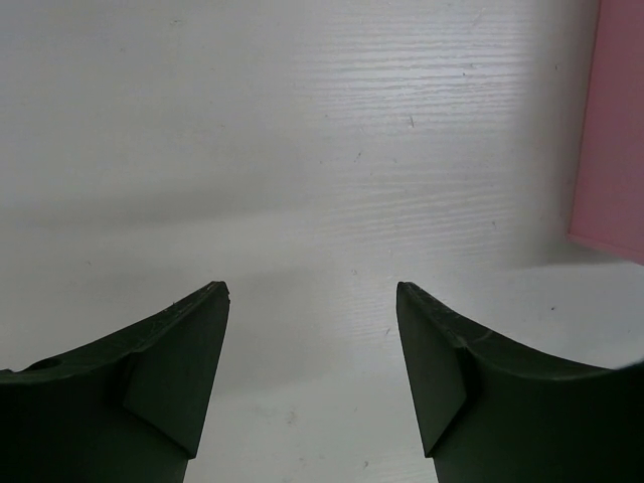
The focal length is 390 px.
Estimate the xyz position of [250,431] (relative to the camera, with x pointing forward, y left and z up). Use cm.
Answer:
(25.7, 4.9, -12.1)

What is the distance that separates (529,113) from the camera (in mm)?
224

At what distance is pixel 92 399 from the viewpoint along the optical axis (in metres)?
0.064

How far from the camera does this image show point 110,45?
19.7 cm

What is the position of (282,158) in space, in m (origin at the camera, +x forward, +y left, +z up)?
(0.218, 0.024, 0.049)

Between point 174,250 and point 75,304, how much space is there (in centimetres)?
6.7

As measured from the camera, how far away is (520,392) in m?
0.054

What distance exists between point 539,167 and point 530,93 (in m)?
0.043

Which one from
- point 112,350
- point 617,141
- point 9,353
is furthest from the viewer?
point 9,353

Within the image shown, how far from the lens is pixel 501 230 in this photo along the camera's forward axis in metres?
0.239

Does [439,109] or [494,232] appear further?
[494,232]

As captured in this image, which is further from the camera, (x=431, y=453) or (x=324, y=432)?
(x=324, y=432)

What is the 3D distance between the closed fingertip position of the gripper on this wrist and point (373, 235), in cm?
9.3

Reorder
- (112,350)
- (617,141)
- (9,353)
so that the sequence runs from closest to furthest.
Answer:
1. (112,350)
2. (617,141)
3. (9,353)

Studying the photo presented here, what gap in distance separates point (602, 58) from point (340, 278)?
7.42 inches

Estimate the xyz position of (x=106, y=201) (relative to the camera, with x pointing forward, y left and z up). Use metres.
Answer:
(0.214, 0.120, 0.025)

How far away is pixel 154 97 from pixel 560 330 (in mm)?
286

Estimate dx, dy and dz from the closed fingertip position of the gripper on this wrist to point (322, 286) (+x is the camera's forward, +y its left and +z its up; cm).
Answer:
(8.8, -0.4, -0.7)

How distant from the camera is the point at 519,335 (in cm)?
25.8

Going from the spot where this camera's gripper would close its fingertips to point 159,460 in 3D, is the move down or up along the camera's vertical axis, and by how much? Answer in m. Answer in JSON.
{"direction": "down", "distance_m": 0.033}

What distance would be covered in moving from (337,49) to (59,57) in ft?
0.462

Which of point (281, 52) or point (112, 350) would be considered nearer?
point (112, 350)

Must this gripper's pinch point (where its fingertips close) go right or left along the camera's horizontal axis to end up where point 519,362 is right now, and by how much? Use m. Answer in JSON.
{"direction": "right", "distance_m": 0.042}

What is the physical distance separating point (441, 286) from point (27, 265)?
0.241 meters

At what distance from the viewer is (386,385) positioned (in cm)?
25.8

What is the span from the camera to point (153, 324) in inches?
3.94

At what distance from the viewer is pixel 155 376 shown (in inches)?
3.45
